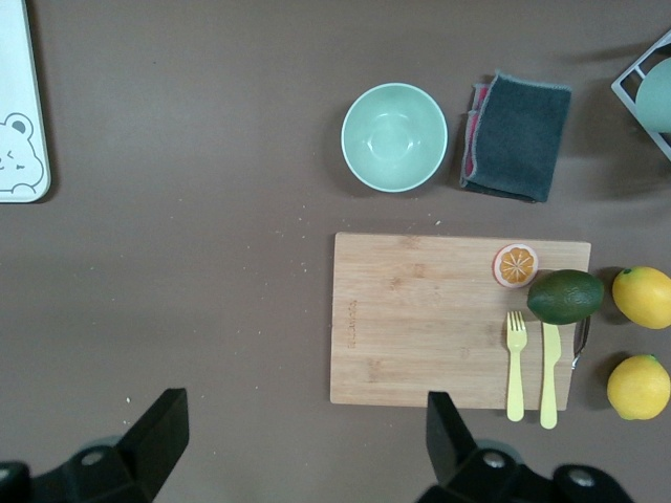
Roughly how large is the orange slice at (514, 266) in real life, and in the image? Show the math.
True span ≈ 5.8 cm
Edge pixels: (511, 287), (519, 243)
Span in pixels = √((519 − 511)² + (287 − 243)²) = 45 px
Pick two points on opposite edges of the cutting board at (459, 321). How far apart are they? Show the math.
True span ≈ 23.4 cm
Edge pixels: (457, 404), (463, 237)
Span in pixels = √((463 − 457)² + (404 − 237)²) = 167 px
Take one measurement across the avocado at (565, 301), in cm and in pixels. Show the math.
True span ≈ 6.5 cm
Edge pixels: (565, 269), (565, 324)
Span in pixels = 324 − 269 = 55 px
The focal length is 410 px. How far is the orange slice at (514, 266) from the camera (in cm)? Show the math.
Depth = focal length × true span / span in pixels = 410 × 5.8 / 45 = 52.8 cm
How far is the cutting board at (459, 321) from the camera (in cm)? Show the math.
Depth = focal length × true span / span in pixels = 410 × 23.4 / 167 = 57.4 cm
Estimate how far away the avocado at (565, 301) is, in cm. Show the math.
Depth = focal length × true span / span in pixels = 410 × 6.5 / 55 = 48.5 cm
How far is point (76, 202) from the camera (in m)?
0.532
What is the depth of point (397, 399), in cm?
56.0
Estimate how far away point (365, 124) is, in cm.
48.3
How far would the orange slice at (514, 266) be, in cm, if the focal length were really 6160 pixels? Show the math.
Depth = focal length × true span / span in pixels = 6160 × 5.8 / 45 = 794.0 cm
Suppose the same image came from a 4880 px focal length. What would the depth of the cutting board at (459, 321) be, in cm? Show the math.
Depth = focal length × true span / span in pixels = 4880 × 23.4 / 167 = 683.8 cm
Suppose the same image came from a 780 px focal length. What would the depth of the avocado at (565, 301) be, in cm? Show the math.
Depth = focal length × true span / span in pixels = 780 × 6.5 / 55 = 92.2 cm
